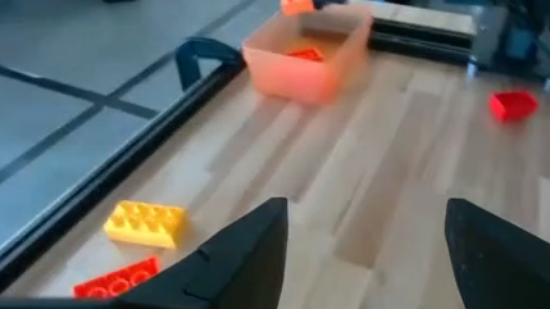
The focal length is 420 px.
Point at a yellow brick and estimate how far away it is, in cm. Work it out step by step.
Pixel: (144, 225)
Endpoints: (107, 219), (180, 228)
Size in the image = sqrt((180 - 107)^2 + (228 - 219)^2) = 74 px
Physical size: about 6.8 cm
Distance from the camera = focal length * physical size / size in the image = 420 * 6.8 / 74 = 38.6 cm
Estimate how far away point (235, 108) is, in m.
0.534
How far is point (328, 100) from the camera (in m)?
0.543
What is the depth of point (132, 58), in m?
2.457
